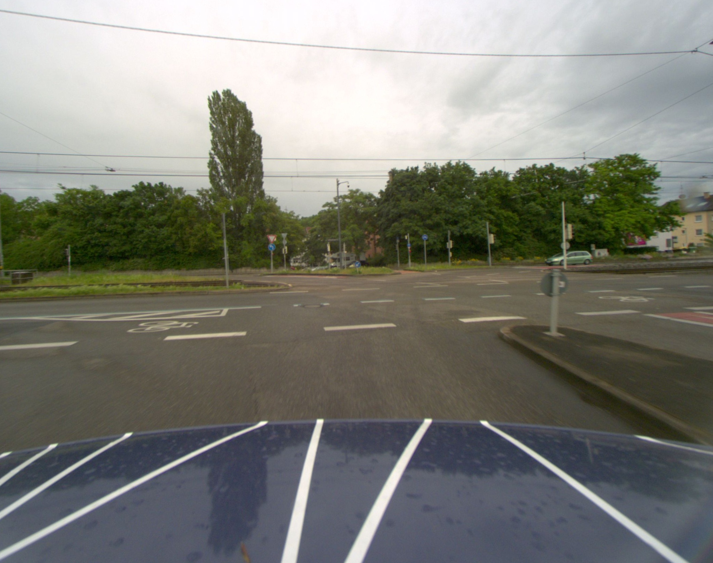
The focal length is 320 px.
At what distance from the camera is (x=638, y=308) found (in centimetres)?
967

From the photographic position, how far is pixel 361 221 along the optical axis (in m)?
53.5

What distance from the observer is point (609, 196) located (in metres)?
47.6

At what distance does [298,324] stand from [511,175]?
48.8 m

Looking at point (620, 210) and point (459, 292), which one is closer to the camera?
point (459, 292)

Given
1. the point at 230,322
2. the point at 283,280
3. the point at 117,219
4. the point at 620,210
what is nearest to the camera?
the point at 230,322

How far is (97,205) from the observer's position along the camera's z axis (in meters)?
29.7

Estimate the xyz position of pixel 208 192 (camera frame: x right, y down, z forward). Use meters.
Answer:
(-17.18, -10.19, 34.53)

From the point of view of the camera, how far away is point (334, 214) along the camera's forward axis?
47.2 m

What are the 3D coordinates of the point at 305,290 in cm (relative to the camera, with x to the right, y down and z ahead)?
(-237, 37, 1408)

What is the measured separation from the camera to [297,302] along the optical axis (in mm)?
10647

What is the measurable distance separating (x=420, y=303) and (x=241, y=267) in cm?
2946

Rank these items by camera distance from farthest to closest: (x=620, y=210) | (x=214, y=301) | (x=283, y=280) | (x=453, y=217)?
(x=620, y=210) → (x=453, y=217) → (x=283, y=280) → (x=214, y=301)

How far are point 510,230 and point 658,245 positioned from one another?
3405cm

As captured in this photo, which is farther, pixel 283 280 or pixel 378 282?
pixel 283 280

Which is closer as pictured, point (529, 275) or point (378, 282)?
point (378, 282)

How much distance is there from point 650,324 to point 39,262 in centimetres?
4471

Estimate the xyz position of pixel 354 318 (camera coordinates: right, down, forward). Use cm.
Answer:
(-11, 91, 807)

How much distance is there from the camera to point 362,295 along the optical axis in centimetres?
1268

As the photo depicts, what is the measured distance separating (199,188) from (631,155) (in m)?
53.9

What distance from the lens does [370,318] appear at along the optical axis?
8.19 meters

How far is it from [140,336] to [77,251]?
34408mm

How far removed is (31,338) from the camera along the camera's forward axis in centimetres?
600
